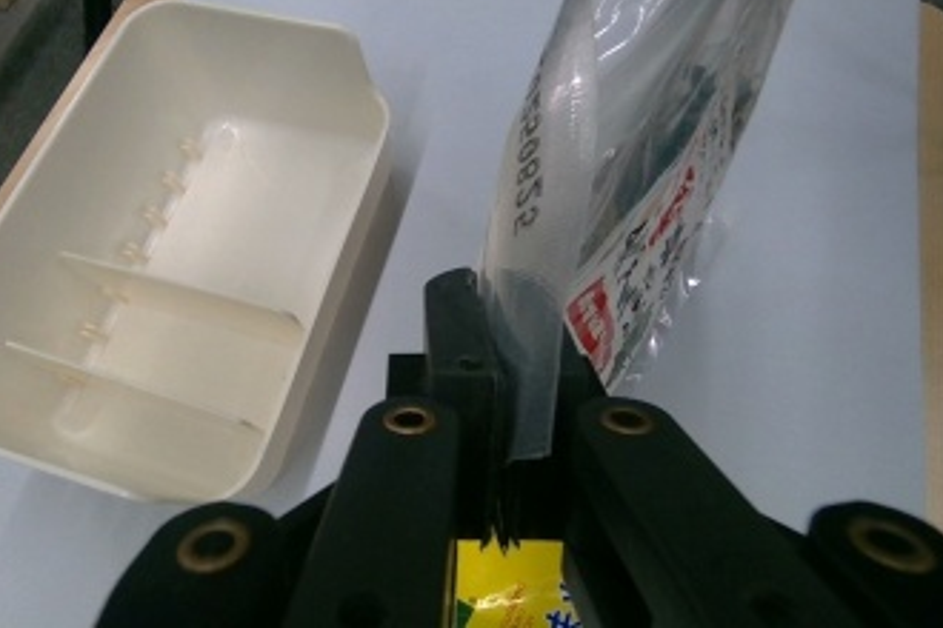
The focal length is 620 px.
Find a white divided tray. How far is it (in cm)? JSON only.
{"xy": [187, 323], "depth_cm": 34.0}
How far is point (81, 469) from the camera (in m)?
0.241
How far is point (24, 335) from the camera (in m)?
0.292
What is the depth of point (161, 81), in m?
0.347
